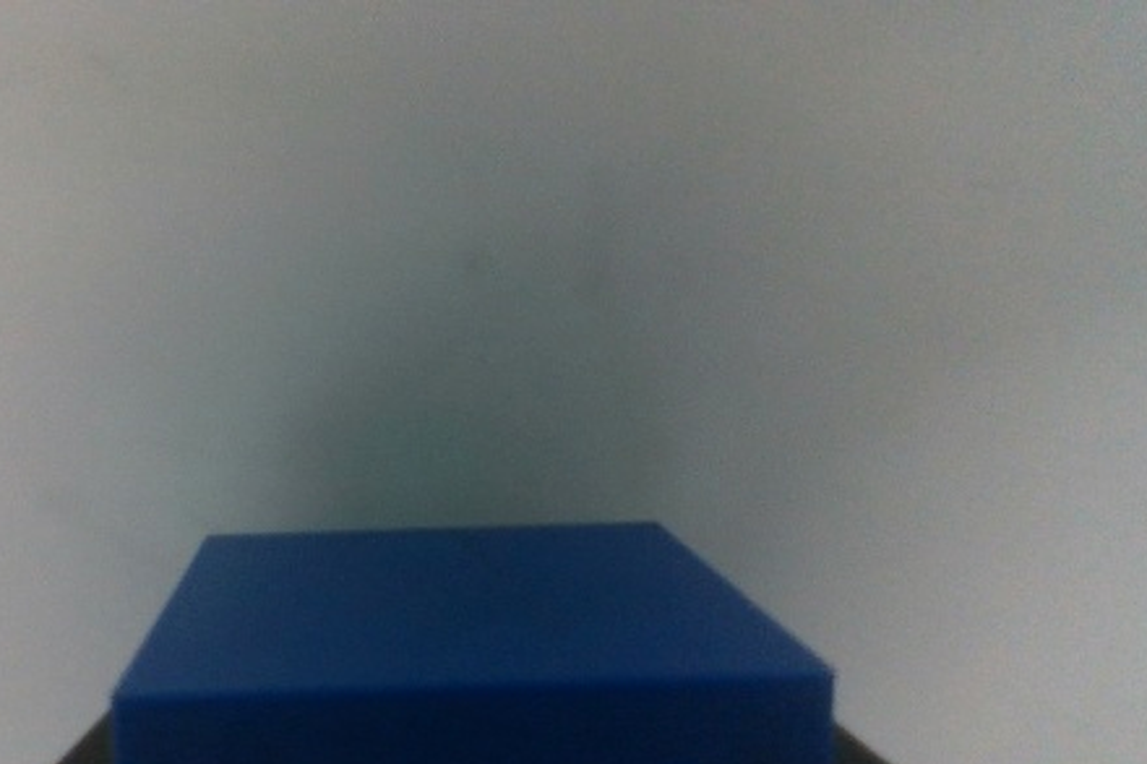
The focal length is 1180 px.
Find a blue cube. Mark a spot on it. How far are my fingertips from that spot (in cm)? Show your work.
Where the fingertips would meet: pixel (456, 758), depth ≈ 11.9 cm
Blue cube: pixel (470, 731), depth ≈ 9.3 cm
Ahead = object depth − fingertip depth = 9.3 − 11.9 = -2.6 cm
Right of the fingertips ≈ 0.0 cm
Down from the fingertips ≈ -0.8 cm
Total distance = √(ahead² + right² + down²) = √((-2.6)² + 0.0² + (-0.8)²) = 2.7 cm
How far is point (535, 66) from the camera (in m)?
0.145
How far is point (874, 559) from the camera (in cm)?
15.5
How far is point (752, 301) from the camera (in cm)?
14.8
